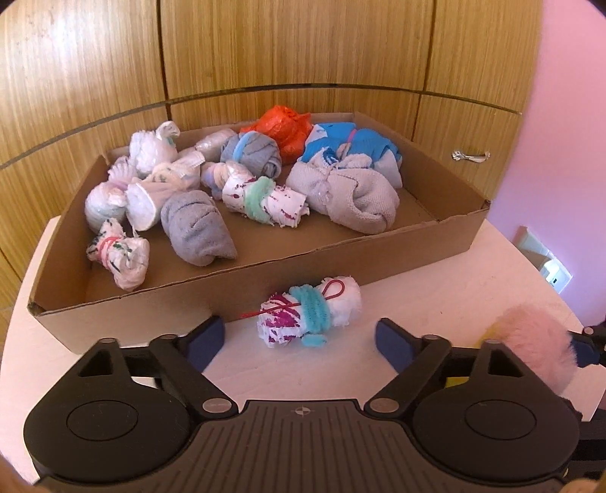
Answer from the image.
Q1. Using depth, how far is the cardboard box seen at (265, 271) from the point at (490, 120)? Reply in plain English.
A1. About 20.8 inches apart.

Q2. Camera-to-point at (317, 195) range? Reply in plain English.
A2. Maybe 8.0 inches.

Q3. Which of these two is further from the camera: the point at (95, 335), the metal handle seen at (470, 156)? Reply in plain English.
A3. The metal handle seen at (470, 156) is further away.

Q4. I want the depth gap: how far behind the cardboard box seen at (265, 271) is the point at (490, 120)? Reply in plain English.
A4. That's about 10.7 inches.

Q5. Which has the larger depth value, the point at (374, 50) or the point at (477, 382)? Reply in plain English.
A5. That would be the point at (374, 50).

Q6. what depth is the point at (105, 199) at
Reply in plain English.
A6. 7.1 inches or so.

